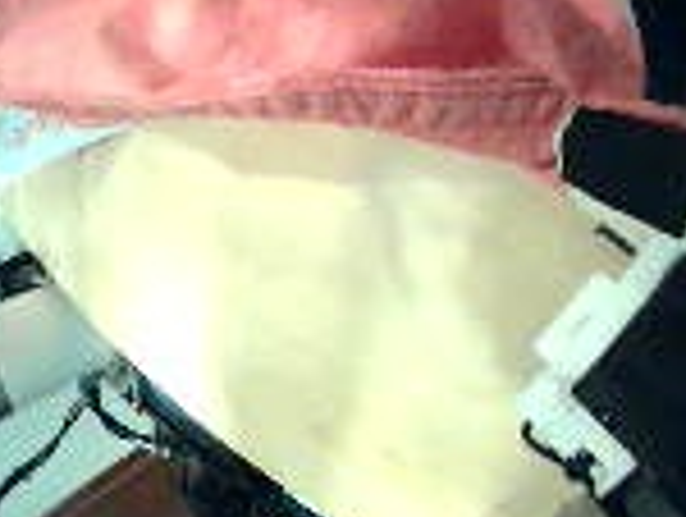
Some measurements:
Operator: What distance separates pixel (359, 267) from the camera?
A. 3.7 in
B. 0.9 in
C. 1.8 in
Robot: A. 3.7 in
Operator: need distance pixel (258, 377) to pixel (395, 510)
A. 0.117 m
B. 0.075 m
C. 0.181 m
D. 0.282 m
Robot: B. 0.075 m
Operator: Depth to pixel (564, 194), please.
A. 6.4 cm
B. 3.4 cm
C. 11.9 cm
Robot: A. 6.4 cm
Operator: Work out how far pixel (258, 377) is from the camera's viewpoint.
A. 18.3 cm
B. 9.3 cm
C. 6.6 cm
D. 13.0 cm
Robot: D. 13.0 cm
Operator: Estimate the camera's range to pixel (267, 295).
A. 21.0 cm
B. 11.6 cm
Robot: B. 11.6 cm
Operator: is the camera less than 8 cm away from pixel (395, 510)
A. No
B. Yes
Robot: A. No
